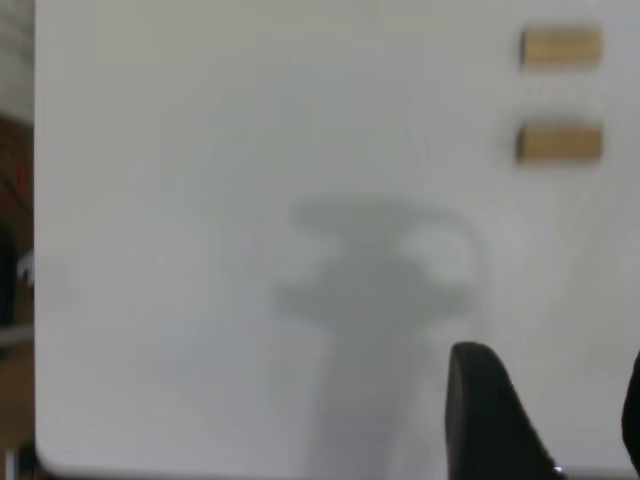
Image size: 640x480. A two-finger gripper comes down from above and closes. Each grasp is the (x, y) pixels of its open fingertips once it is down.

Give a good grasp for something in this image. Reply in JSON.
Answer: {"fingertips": [[557, 76], [563, 15]]}

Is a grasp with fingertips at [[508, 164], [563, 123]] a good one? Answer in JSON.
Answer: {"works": false, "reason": "slips"}

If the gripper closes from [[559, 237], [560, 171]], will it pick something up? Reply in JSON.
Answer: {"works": false, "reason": "misses"}

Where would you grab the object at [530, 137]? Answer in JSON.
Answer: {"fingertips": [[515, 119], [595, 174]]}

